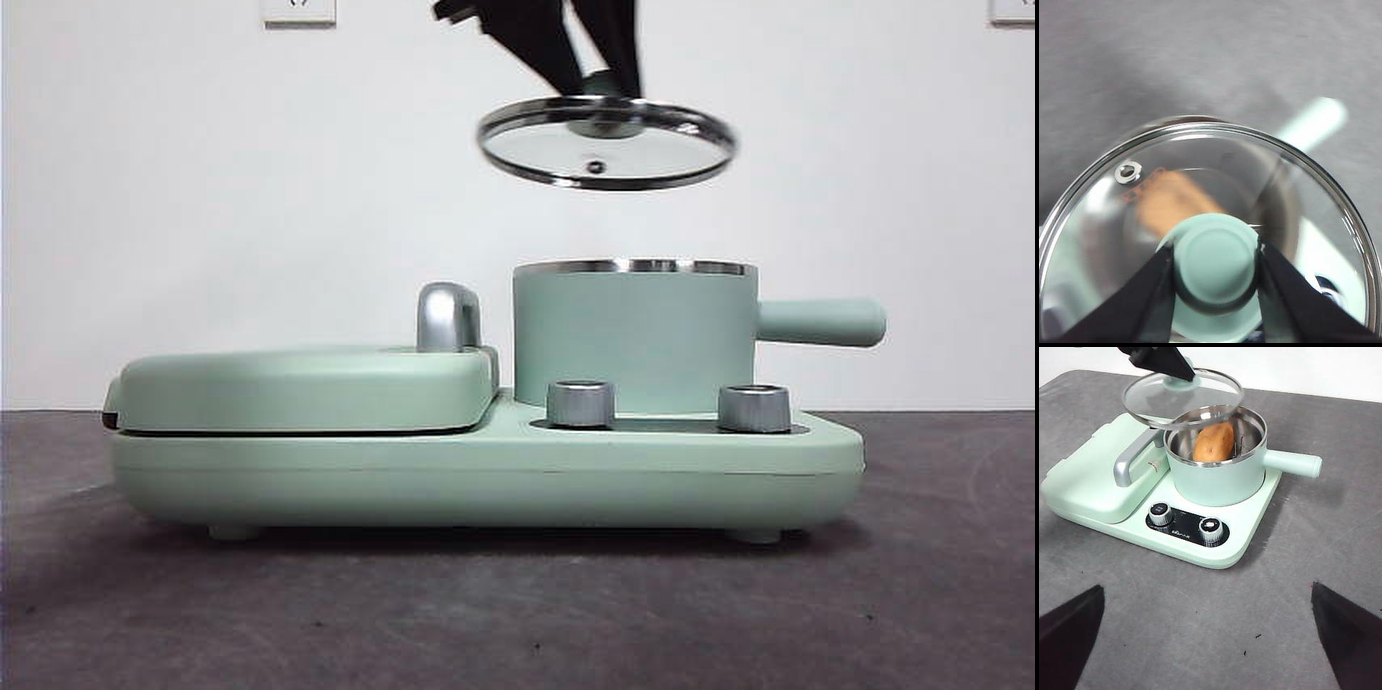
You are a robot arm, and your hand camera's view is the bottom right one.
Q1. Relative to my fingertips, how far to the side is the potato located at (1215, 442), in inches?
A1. right by 0.4 in

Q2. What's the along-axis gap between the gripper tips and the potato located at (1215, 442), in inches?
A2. approximately 14.8 in

